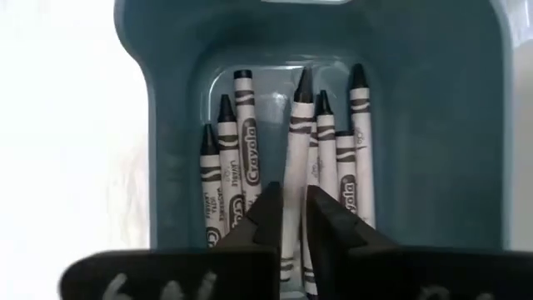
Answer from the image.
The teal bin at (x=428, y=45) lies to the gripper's right.
